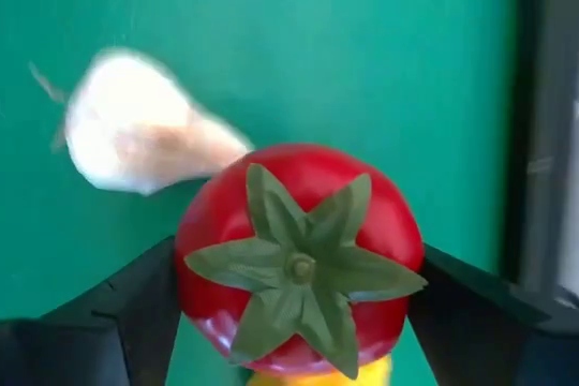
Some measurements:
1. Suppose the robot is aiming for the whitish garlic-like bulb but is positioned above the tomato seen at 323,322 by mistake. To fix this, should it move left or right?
left
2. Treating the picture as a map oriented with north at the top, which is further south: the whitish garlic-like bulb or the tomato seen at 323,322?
the tomato
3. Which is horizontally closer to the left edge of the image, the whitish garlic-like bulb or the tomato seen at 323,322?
the whitish garlic-like bulb
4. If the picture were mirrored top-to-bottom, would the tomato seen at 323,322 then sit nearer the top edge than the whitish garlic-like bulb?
yes
